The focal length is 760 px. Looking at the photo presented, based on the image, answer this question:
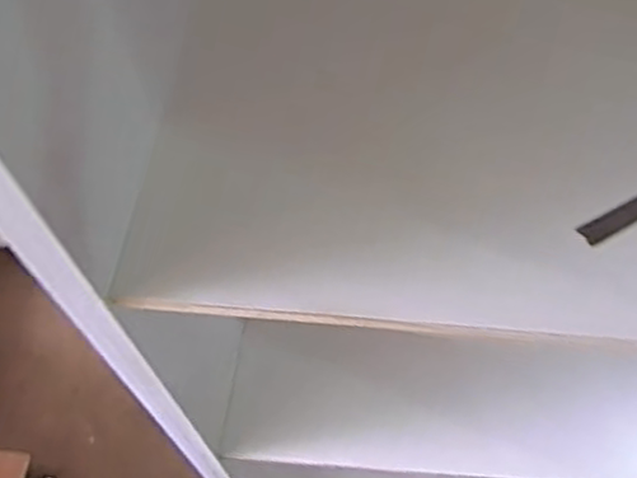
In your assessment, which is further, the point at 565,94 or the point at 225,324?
the point at 225,324

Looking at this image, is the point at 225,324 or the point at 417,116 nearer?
the point at 417,116

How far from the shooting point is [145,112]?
665 mm

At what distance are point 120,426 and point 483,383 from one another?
1643 millimetres

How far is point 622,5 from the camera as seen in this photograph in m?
0.757

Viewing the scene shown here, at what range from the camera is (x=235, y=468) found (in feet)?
5.099

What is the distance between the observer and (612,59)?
0.779 m

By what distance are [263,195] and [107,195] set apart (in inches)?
7.27

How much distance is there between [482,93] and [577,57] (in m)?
0.110

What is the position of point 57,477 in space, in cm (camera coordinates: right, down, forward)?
(-78.5, 72.3, 247.6)

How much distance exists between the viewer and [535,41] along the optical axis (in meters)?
0.795

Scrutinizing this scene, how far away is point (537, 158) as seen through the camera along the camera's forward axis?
32.84 inches

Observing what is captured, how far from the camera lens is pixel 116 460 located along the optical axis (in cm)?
246.1

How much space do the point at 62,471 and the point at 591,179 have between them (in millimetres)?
2137

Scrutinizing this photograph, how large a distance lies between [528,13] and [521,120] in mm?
117

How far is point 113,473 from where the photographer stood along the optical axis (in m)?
2.442

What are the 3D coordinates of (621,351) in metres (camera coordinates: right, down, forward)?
(0.448, 0.166, 1.092)

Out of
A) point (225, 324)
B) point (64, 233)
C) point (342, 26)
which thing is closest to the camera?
point (64, 233)

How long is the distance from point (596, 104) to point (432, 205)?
212 millimetres

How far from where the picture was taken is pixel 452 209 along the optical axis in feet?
2.766

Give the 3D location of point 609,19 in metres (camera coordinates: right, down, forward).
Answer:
(0.309, -0.233, 0.766)

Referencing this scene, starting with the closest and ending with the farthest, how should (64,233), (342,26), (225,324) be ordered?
(64,233), (342,26), (225,324)
